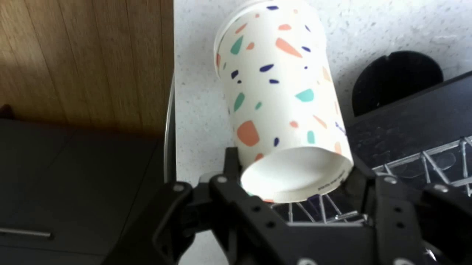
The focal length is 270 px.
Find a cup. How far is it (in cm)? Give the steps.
Pixel: (273, 68)
Opposite edges: (228, 111), (334, 88)
Apparent size = √((334 - 228)² + (111 - 88)²) = 108 px
Real size ≈ 6.4 cm
Depth = focal length · real size / apparent size = 270 · 6.4 / 108 = 16.0 cm
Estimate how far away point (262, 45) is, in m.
0.160
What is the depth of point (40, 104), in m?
1.453
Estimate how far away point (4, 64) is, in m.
1.309
